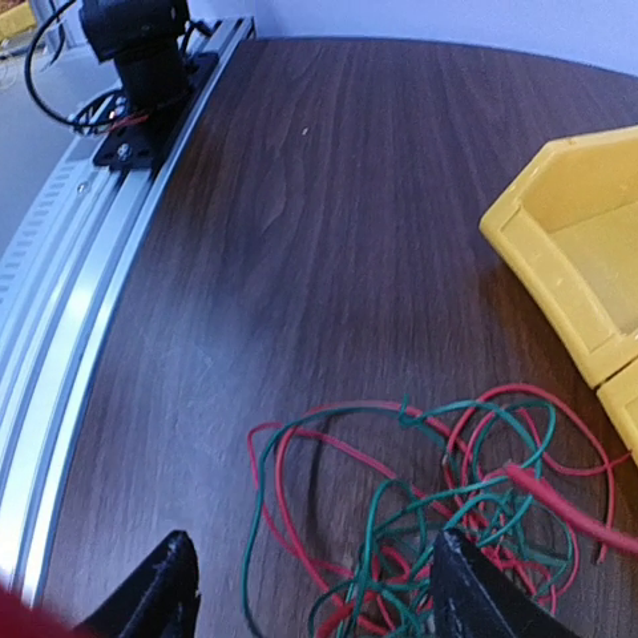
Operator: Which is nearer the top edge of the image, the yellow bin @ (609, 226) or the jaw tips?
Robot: The yellow bin @ (609, 226) is closer to the top edge than the jaw tips.
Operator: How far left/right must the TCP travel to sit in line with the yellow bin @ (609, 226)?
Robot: About 22.1 cm right, I think.
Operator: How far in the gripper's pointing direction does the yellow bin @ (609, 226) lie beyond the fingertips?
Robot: About 22.0 cm along the axis.
